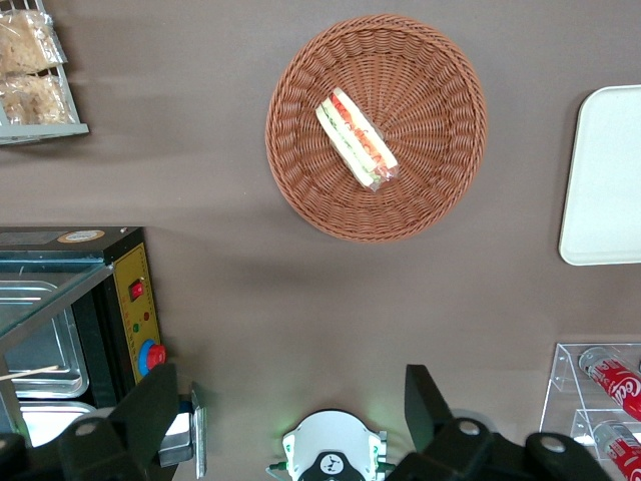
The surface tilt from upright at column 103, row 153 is 90 degrees.
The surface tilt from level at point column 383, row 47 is 59 degrees.
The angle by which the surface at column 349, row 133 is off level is 44 degrees.
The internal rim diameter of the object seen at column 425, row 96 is 0.27 meters.
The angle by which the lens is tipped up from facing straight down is 19 degrees.
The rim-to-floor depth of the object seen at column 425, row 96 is 0.04 meters.
